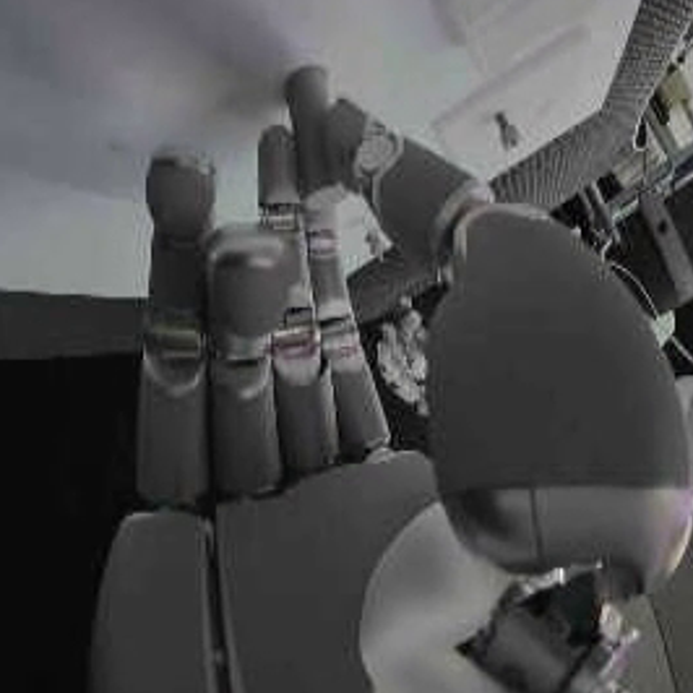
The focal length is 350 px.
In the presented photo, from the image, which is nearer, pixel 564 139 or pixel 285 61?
pixel 285 61

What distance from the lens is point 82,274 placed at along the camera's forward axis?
0.179 m

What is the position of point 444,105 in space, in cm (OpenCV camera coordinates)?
(5.5, -11.0, 17.3)

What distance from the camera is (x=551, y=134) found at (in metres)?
0.262

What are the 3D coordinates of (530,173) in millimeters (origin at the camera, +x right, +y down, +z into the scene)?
(214, -157, 345)

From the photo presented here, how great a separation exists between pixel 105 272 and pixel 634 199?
134.0 cm

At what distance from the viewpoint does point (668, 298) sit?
0.871m

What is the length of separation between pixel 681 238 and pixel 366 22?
4.369 ft

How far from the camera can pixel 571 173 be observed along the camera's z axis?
0.423 meters

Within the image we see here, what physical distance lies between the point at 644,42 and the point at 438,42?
22.9 centimetres

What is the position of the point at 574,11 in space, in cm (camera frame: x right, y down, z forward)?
(12.0, -13.9, 12.1)

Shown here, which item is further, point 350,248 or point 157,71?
point 350,248

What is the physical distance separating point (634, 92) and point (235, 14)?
1.352 feet

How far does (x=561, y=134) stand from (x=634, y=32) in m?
0.126

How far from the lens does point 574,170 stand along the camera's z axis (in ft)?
1.368

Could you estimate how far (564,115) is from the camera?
235mm

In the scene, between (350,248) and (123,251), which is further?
(350,248)

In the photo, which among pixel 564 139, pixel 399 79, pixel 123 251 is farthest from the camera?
pixel 564 139

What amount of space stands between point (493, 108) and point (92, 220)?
0.759 feet

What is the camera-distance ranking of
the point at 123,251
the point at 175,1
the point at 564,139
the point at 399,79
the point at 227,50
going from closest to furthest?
the point at 175,1
the point at 227,50
the point at 399,79
the point at 123,251
the point at 564,139

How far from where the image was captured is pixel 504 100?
175 mm

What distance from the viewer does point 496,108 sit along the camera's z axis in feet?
0.591

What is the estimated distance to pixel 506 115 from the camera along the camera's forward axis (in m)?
0.193
